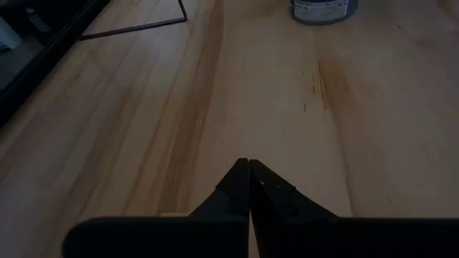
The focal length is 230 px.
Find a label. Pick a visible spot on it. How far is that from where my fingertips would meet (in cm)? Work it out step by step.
Where the fingertips would meet: at (252, 171), depth ≈ 11.0 cm
Label: at (323, 11), depth ≈ 26.8 cm
Forward = object depth - fingertip depth = 26.8 - 11.0 = 15.8 cm
Right of the fingertips ≈ 9.7 cm
Down from the fingertips ≈ -15.8 cm
Straight-line distance = sqrt(forward^2 + right^2 + down^2) = sqrt(15.8^2 + 9.7^2 + (-15.8)^2) = 24.4 cm
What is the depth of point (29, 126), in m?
0.28
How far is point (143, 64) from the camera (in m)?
0.30
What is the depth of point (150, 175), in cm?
19.7
